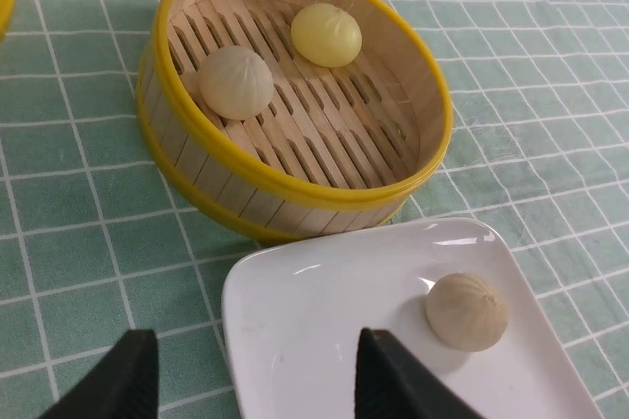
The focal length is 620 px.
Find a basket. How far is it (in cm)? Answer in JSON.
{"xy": [361, 127], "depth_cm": 47.6}
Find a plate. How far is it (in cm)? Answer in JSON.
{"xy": [312, 289], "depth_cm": 40.8}
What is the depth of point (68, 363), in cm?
33.9
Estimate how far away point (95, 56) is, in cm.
46.2
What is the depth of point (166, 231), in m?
0.403
